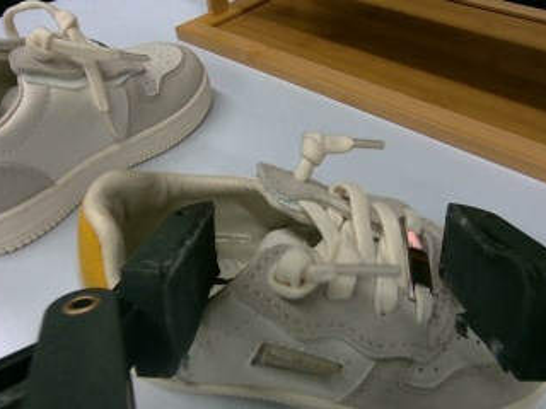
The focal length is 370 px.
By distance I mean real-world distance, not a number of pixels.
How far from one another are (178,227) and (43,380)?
4.2 cm

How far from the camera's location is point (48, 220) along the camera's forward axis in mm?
182

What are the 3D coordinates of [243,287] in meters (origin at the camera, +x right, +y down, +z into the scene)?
(-0.007, 0.019, 0.088)

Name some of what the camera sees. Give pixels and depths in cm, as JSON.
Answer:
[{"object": "rack", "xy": [464, 94], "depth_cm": 24.4}]

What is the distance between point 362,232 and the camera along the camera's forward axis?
9.6 cm

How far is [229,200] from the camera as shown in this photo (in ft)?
0.390

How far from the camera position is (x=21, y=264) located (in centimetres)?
17.4

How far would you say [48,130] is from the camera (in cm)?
16.7

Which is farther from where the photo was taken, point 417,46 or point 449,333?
point 417,46

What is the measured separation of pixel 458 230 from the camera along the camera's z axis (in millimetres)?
88

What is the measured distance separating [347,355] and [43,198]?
15.7 cm

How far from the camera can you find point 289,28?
31.8cm

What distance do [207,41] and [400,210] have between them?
248mm

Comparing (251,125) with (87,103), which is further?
(251,125)

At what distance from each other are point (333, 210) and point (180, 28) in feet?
0.892

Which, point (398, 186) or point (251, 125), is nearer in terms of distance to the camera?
point (398, 186)

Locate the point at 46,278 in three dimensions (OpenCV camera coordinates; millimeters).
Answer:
(-99, 33, 169)

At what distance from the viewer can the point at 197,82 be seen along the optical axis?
225 millimetres
